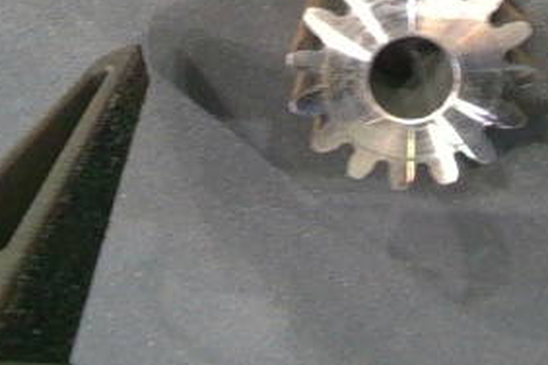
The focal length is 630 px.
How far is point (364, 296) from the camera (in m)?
0.152
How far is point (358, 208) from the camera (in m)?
0.143
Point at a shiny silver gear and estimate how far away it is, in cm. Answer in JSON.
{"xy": [409, 70], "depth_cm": 12.1}
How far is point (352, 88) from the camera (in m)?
0.114
